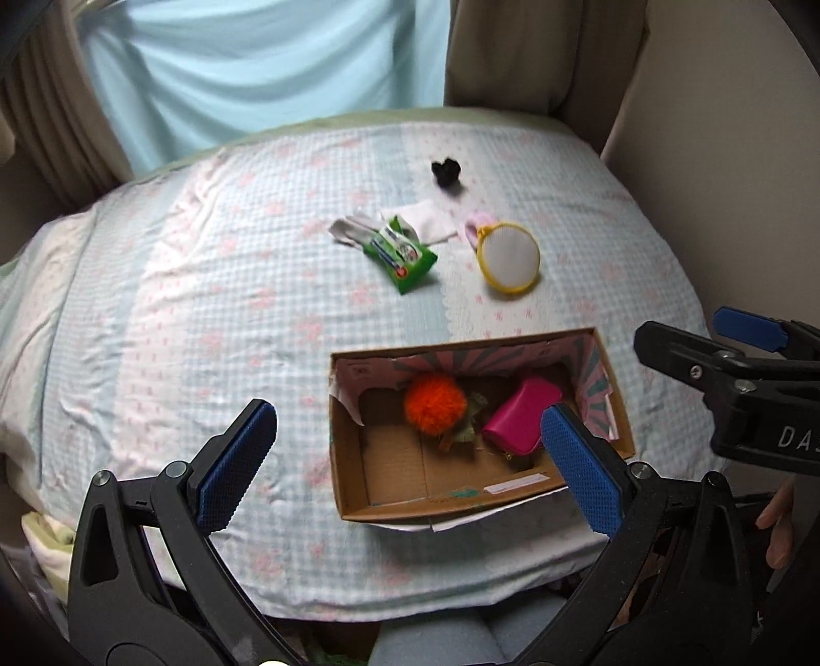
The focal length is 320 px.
Between the bedspread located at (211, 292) and the pink pouch, the lens is nearest to the pink pouch.
The physical width of the orange pom-pom comes out to 6.9 centimetres.
The distance from the camera to the orange pom-pom is 33.6 centimetres.
